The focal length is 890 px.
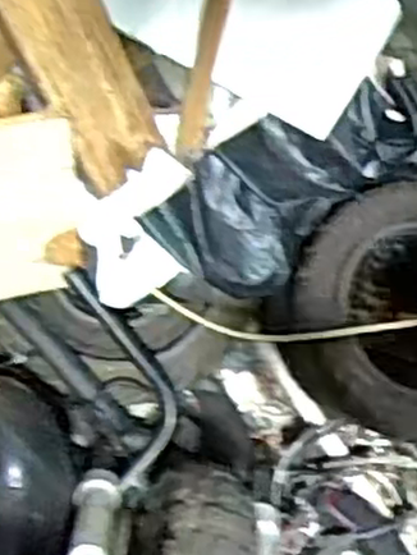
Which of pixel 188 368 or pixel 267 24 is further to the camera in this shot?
pixel 188 368

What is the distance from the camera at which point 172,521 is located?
0.811m

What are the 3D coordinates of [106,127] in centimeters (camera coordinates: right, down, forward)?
(-10.8, -16.0, 93.0)

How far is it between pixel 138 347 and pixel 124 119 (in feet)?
0.883

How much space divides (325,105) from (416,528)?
0.498 meters

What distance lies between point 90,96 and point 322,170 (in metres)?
0.261

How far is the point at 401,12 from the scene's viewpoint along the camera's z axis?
866 mm

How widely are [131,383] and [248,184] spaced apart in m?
0.289

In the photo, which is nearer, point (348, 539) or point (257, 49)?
point (257, 49)

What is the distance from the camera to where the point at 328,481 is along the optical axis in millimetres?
1047

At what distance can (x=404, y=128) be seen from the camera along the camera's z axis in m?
0.934

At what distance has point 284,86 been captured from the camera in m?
0.911

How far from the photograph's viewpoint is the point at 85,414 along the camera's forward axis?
106.3 centimetres

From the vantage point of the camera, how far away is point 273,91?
2.998 feet

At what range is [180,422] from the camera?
3.519 feet

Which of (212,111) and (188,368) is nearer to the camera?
(212,111)

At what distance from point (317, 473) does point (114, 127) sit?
45.9 cm

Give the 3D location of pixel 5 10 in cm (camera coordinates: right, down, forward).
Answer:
(-20.0, -26.2, 84.5)

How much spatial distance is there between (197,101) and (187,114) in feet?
0.058

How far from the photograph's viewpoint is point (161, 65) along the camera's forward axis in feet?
3.236

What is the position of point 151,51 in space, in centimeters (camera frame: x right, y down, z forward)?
(-6.4, -25.2, 96.8)
